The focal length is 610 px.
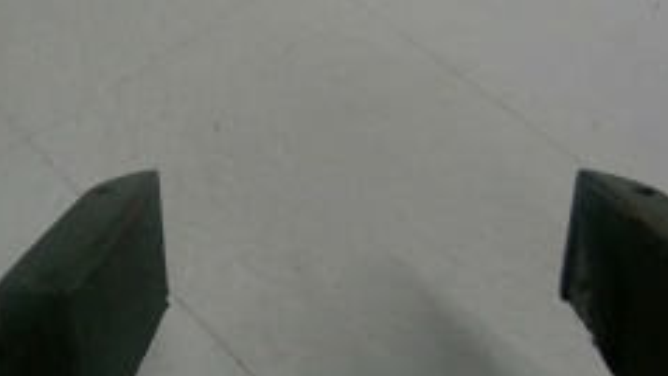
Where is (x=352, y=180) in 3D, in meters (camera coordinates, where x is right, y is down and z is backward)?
(0.004, -0.002, -0.143)

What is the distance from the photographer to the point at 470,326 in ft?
0.424

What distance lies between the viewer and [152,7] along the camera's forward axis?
0.163m

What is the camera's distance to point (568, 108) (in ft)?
0.537

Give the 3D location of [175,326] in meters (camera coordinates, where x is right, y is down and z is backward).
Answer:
(-0.032, 0.028, -0.120)

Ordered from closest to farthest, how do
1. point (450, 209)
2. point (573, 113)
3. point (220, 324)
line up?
point (220, 324) → point (450, 209) → point (573, 113)

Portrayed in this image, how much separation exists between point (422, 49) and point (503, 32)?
26mm

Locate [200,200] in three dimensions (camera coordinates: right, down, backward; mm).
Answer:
(-30, 3, -135)

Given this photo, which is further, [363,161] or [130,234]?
[363,161]

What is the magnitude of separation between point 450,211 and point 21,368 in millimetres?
100

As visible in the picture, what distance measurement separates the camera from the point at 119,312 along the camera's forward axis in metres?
0.077

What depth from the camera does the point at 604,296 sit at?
0.090m

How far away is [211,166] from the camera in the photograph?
14.0 cm

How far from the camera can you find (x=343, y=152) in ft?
0.482

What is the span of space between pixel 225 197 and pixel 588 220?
76 mm

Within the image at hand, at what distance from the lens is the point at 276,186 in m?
0.140

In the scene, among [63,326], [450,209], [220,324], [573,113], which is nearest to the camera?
[63,326]

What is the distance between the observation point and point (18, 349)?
0.065 meters

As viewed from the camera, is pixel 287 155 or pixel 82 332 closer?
pixel 82 332

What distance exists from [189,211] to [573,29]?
0.403 feet
